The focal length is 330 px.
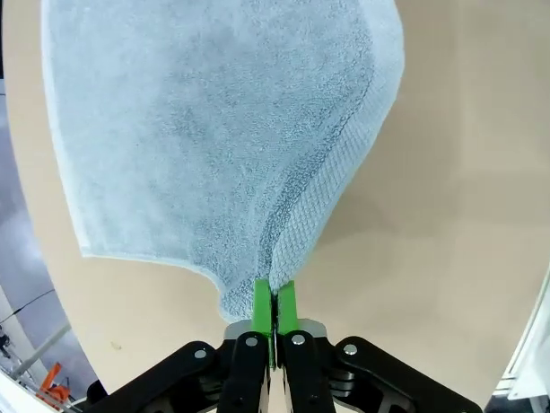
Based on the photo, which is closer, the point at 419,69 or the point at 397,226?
the point at 419,69

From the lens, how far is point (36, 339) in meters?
2.310

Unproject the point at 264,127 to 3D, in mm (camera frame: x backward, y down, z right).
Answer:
(-225, -55, -8)

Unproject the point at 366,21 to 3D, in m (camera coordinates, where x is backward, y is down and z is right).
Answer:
(-0.173, -0.114, 0.056)

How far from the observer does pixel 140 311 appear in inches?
13.79

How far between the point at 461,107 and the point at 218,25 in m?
0.181

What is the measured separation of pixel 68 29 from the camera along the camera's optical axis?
9.59 inches

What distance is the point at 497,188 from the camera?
0.665ft

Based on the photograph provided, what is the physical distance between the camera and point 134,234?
1.002ft

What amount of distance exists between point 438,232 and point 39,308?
2.870 meters

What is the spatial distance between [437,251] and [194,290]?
0.229 m

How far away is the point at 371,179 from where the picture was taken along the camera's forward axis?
228mm

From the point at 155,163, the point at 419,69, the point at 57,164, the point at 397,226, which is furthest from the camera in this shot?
the point at 57,164

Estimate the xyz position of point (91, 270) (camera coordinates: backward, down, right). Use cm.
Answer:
(-35.2, 7.8, -22.6)

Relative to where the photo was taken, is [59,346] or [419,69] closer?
[419,69]

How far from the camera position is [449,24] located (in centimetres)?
17.4

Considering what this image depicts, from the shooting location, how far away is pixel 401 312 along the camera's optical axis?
260mm

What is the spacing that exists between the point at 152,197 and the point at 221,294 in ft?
0.363

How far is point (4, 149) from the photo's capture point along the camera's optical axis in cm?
158.2

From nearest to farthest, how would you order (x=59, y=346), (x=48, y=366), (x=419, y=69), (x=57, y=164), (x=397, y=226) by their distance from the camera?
(x=419, y=69) → (x=397, y=226) → (x=57, y=164) → (x=59, y=346) → (x=48, y=366)

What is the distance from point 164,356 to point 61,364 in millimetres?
3096

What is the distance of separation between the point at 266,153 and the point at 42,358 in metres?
3.704

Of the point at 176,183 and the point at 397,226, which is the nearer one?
the point at 397,226
